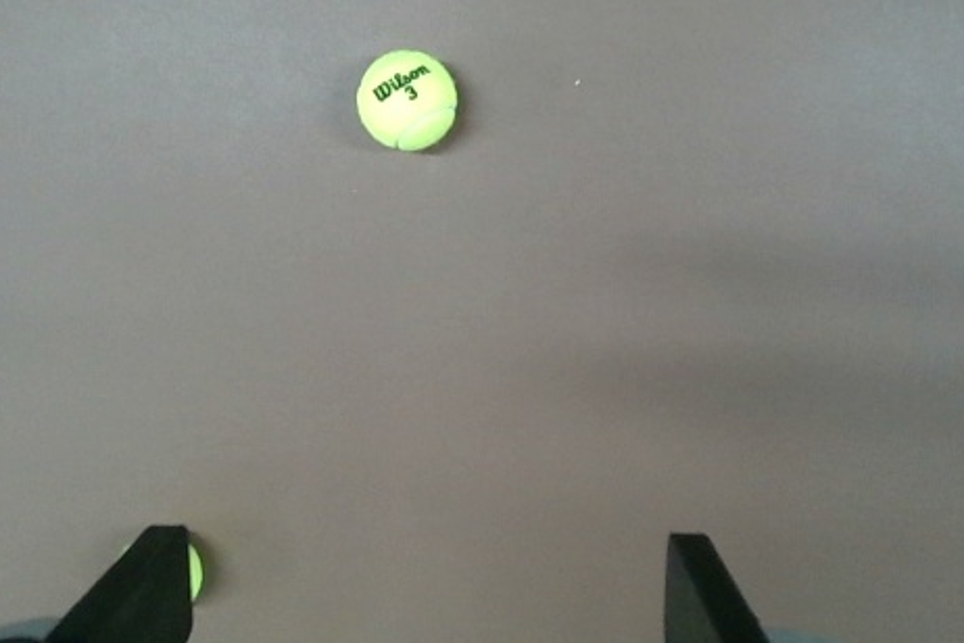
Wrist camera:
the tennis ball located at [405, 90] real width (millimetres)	66
